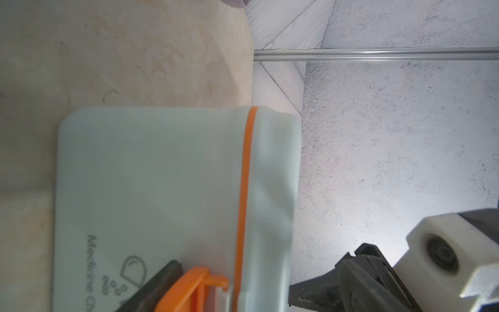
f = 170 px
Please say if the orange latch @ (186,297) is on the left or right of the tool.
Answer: Left
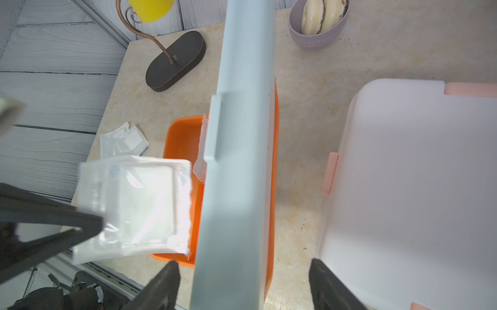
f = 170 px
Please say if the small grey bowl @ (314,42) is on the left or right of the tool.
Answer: Right
